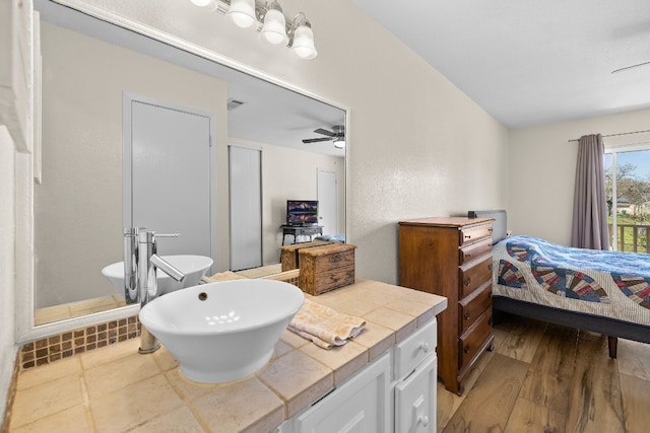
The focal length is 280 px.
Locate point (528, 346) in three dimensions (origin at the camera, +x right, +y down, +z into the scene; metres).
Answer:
(1.84, 1.17, 2.56)

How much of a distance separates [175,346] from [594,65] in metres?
3.56

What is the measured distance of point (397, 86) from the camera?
6.84ft

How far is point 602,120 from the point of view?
12.5ft

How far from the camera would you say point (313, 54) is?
51.0 inches

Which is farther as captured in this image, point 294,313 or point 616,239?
point 616,239

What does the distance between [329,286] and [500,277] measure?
6.82ft

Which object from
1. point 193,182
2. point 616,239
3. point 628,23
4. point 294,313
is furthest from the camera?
point 616,239

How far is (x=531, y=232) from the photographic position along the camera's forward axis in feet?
14.4

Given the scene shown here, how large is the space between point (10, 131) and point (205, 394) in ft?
1.99

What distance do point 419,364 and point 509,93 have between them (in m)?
3.17

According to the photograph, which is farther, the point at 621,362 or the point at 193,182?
the point at 621,362

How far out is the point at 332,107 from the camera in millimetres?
1602

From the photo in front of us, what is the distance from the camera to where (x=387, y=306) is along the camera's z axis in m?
1.21

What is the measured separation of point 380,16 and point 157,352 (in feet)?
7.02

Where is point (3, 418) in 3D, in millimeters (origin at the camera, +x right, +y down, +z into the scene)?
(-611, 384, 541)

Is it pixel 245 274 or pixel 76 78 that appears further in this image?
pixel 245 274

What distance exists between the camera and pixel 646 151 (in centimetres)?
366

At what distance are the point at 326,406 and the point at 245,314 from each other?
0.37 meters

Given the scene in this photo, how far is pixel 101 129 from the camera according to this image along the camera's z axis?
88cm

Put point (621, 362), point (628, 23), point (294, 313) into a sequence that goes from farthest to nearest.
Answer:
point (621, 362), point (628, 23), point (294, 313)

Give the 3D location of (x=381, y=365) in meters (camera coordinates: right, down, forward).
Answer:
(0.18, 0.49, 0.93)

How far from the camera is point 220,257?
1192mm
